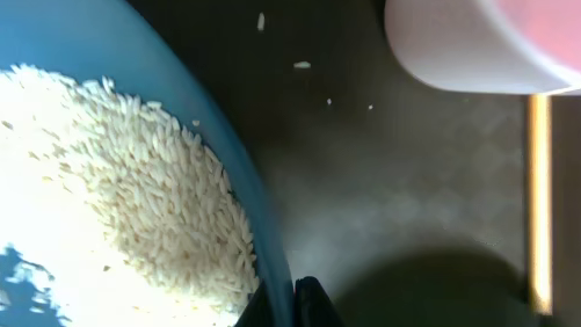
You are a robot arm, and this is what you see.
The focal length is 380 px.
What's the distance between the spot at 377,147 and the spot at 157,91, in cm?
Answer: Best guess: 8.0 centimetres.
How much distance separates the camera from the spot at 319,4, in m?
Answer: 0.135 metres.
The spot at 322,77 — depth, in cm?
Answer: 13.8 centimetres or so.
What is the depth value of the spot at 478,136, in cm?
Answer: The camera is 13.9 centimetres from the spot at 478,136.
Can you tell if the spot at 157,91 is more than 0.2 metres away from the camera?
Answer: no
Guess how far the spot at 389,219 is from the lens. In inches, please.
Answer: 5.6 inches from the camera.
